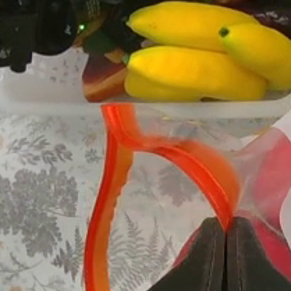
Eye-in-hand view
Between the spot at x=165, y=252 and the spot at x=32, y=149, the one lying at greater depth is the spot at x=32, y=149.
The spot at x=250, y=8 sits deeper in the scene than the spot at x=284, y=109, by 89 millimetres.
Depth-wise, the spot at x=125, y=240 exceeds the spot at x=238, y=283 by 498 millimetres.
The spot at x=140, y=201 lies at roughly 594 millimetres from the camera.
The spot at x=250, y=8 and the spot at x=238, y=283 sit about 441 millimetres from each other.
